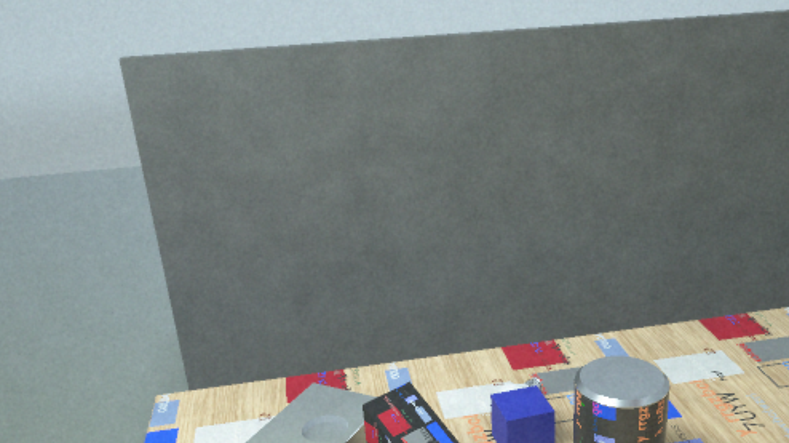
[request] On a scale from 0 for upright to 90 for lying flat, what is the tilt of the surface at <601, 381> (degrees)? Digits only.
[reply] 90
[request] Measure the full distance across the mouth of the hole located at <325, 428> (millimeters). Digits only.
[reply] 40
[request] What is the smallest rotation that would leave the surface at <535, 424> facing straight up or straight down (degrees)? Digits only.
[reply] 89
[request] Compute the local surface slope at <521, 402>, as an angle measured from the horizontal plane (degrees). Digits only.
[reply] 0
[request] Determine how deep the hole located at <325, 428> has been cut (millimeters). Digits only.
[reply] 7
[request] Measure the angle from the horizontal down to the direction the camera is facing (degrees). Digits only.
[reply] 20
